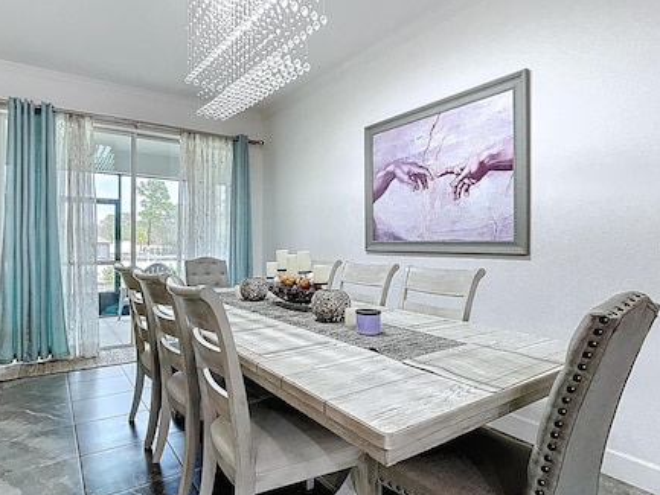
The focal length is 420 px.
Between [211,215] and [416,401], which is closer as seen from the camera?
[416,401]

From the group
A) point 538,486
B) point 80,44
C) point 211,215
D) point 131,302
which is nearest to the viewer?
point 538,486

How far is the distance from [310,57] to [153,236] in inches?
92.8

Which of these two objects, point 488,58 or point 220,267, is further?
point 220,267

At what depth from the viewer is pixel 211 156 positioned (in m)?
4.44

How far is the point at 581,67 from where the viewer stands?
213 centimetres

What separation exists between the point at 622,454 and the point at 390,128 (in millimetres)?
2353

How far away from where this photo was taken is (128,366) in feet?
11.5

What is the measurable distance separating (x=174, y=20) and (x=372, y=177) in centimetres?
183

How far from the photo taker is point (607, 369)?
0.92m

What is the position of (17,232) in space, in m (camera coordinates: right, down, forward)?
(-2.64, -0.13, 3.37)

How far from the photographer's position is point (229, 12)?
2.49 m

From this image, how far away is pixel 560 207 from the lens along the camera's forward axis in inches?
87.7

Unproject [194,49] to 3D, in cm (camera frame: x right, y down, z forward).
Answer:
(-107, -155, 317)

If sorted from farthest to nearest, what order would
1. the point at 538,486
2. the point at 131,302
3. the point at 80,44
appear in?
the point at 80,44 → the point at 131,302 → the point at 538,486

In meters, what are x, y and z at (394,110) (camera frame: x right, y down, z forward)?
(0.47, -1.04, 3.15)

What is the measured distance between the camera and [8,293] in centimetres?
333

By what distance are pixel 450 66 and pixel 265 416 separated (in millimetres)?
2424

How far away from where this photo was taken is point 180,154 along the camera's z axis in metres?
4.27

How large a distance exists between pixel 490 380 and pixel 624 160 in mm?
1477

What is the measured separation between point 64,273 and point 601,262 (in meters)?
4.01

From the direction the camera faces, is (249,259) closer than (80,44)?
No

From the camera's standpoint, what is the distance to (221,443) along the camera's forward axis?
132 cm
